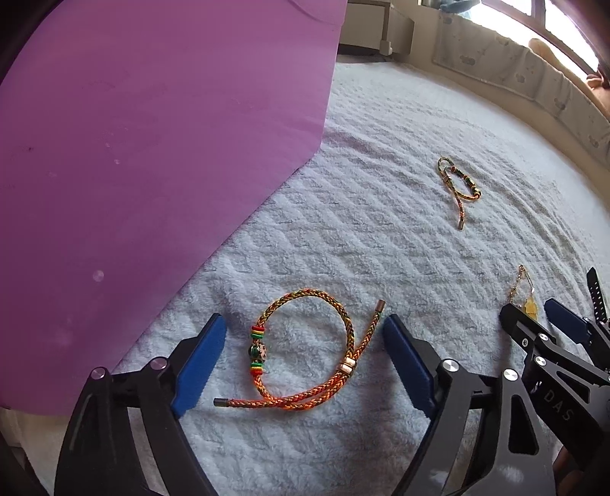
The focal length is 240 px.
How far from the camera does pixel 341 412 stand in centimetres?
8.6

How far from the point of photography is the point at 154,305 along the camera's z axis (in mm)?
101

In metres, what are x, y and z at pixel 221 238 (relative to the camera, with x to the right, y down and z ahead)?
(-0.049, -0.010, 0.132)

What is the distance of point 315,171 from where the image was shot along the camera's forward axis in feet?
0.609

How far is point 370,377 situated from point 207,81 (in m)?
0.140

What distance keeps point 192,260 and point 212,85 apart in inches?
3.40

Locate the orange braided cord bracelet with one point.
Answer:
(305, 358)

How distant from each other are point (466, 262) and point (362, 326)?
0.091 metres

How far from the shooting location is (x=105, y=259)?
0.202 feet

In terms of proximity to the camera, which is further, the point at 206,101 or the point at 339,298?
the point at 339,298

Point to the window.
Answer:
(553, 23)

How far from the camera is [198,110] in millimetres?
67

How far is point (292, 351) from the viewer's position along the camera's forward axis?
103 millimetres

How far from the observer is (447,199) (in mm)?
168

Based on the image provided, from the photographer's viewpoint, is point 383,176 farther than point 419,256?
Yes

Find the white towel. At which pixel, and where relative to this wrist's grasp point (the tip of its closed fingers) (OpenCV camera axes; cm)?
[381,236], offset (4.9, -4.7, 1.4)

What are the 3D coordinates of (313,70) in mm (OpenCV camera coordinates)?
(5, -116, 113)

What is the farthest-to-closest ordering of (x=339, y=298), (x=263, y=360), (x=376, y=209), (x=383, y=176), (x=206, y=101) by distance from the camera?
(x=383, y=176)
(x=376, y=209)
(x=339, y=298)
(x=263, y=360)
(x=206, y=101)

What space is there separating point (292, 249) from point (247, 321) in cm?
5.0

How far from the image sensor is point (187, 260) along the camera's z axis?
11.1cm
